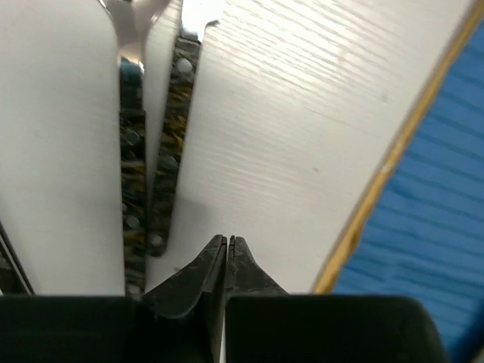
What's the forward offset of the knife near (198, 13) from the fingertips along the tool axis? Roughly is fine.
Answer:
0.08 m
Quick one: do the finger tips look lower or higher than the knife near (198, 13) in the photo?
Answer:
lower
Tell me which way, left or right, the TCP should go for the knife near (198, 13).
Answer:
left
